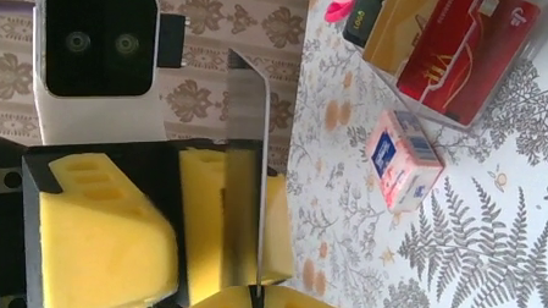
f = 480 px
1. Looking at the picture, what's the actual width of the small pink-and-blue carton near (x=403, y=156) in inches? Leave out the unit.
2.1
2. Along the viewing direction, how far away is the small pink-and-blue carton near (x=403, y=156) in inches? Leave out the unit.
14.7
